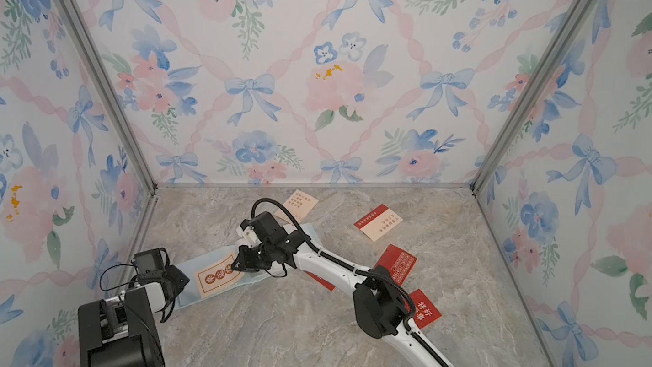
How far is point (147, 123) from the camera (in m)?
1.066
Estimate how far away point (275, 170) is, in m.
1.217
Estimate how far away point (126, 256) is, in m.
1.105
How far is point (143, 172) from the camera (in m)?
1.186
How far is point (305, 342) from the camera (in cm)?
88.0
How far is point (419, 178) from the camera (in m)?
1.261
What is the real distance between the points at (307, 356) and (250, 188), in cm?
61.6
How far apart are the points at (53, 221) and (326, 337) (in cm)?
70.0
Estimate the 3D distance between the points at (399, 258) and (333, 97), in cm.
52.1
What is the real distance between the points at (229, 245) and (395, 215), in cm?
55.6
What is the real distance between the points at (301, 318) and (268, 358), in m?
0.135
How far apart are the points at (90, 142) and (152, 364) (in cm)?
70.0
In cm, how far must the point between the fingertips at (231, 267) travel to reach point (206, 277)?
8.0
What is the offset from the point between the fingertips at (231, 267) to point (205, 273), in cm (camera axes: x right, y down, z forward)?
-7.7, 1.9, 1.3
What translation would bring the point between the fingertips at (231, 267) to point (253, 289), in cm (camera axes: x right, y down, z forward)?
6.3, 6.1, -1.1
